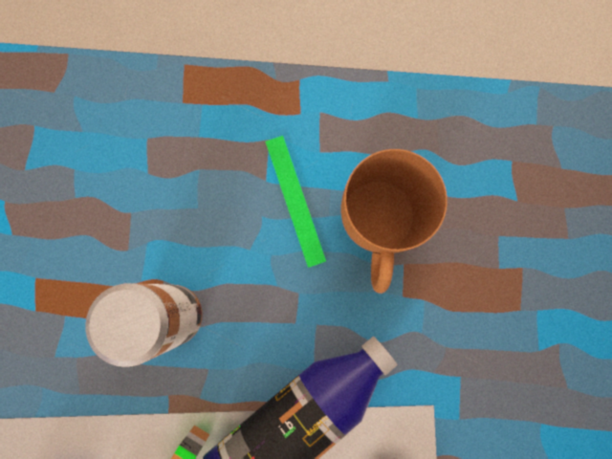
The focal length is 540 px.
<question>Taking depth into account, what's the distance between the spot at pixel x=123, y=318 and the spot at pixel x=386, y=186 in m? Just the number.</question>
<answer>0.257</answer>
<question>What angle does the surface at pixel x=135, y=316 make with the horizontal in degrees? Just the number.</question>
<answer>0</answer>
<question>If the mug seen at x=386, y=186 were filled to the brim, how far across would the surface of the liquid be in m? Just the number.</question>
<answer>0.074</answer>
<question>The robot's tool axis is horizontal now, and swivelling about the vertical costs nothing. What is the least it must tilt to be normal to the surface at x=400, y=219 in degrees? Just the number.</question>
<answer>90</answer>
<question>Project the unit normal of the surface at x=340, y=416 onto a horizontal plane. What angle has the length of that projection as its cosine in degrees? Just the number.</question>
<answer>68</answer>
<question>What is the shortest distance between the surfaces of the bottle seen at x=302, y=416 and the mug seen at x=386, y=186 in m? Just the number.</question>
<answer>0.037</answer>
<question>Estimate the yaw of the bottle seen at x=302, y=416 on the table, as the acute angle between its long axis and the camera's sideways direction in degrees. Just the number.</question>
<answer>39</answer>
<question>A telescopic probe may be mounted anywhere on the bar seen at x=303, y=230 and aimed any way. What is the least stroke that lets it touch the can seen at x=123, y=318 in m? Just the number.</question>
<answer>0.099</answer>
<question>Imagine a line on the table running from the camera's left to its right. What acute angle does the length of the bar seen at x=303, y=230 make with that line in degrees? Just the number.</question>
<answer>71</answer>
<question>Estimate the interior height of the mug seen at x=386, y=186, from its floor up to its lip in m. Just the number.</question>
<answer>0.089</answer>
